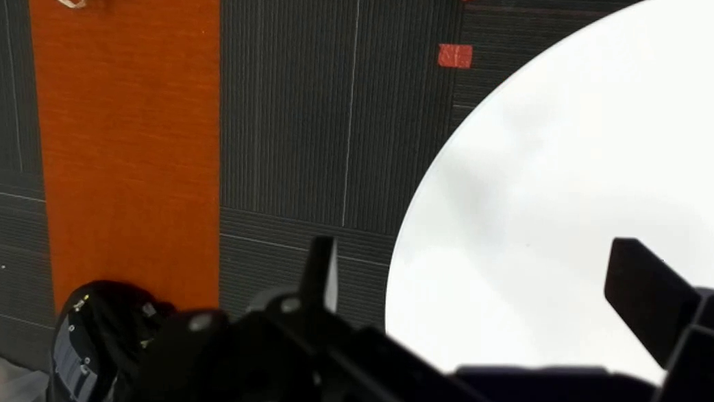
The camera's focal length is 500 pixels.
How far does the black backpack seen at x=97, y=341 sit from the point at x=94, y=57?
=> 0.81 m
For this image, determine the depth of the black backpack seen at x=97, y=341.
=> 1.47 m
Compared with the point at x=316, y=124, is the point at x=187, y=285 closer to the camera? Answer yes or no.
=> No
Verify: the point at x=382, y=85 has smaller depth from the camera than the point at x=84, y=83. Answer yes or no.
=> Yes
